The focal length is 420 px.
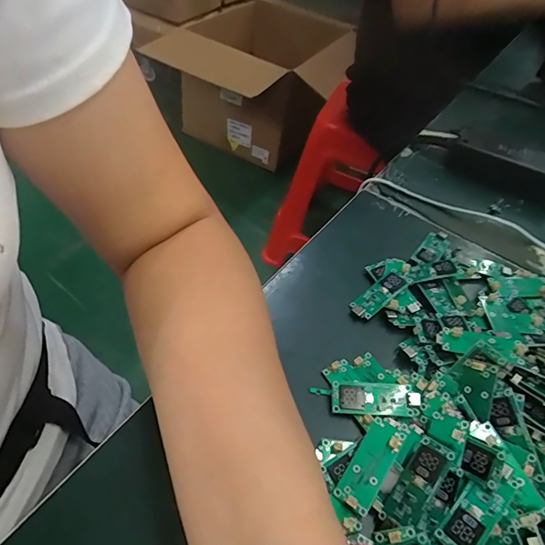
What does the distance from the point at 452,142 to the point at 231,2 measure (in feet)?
5.18

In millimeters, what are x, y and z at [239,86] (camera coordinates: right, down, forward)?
(-102, -574, 1291)

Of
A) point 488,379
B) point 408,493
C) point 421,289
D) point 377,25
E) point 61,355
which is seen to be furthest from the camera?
point 377,25

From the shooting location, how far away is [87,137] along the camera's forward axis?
0.630 ft

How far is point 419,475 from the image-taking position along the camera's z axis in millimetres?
210

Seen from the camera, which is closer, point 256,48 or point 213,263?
point 213,263

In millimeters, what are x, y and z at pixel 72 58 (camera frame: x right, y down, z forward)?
(-81, -87, 168)

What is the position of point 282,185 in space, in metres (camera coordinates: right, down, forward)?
(0.037, -0.335, 1.608)

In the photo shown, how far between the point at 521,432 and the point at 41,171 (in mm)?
277

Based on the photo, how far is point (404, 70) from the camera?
735mm

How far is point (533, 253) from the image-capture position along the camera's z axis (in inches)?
14.39

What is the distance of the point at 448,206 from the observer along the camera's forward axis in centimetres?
38.7

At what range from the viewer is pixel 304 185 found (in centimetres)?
113.9

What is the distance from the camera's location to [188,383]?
7.10 inches

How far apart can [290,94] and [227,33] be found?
0.52m

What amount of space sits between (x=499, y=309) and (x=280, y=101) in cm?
134.6

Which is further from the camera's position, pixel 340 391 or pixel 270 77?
pixel 270 77

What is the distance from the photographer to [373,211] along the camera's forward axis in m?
0.40

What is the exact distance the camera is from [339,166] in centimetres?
138.8

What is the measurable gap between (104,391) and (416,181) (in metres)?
0.36

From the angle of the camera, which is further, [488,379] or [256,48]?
[256,48]

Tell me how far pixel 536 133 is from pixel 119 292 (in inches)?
23.92

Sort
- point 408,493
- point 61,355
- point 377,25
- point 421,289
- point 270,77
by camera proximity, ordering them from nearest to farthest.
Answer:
point 408,493
point 421,289
point 61,355
point 377,25
point 270,77
